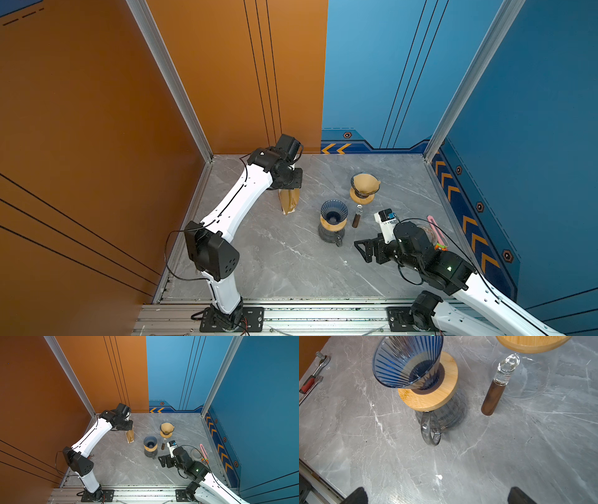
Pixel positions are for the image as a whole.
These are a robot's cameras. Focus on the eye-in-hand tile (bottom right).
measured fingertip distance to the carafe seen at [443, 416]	0.16 m
